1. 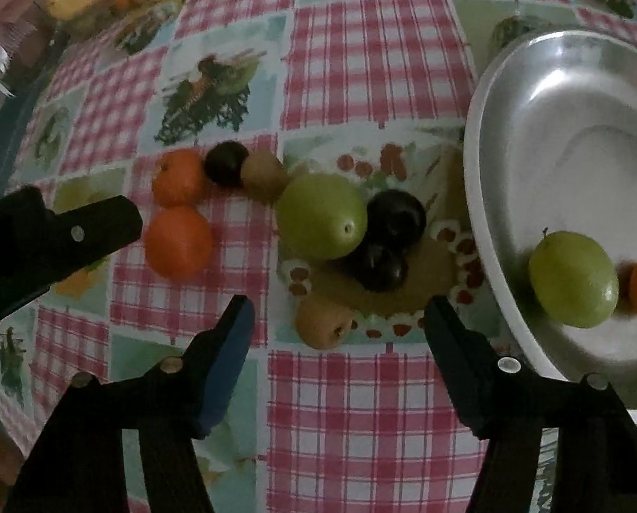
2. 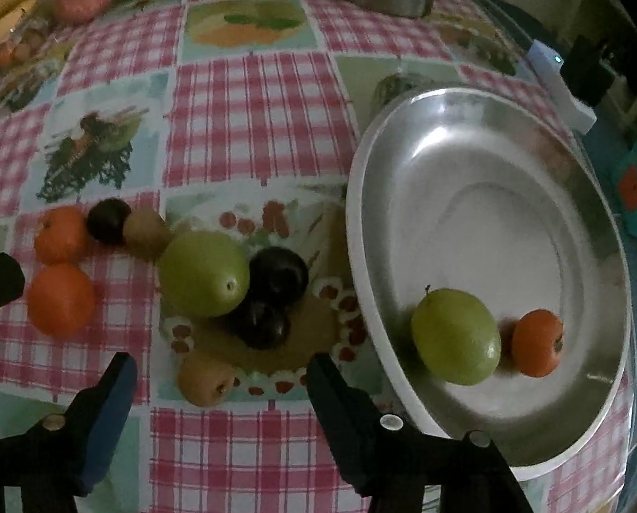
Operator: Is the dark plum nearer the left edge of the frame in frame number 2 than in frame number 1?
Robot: Yes.
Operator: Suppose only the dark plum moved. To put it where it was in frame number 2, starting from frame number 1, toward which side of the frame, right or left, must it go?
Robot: Left.
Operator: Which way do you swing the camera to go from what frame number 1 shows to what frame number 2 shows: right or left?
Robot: Right.
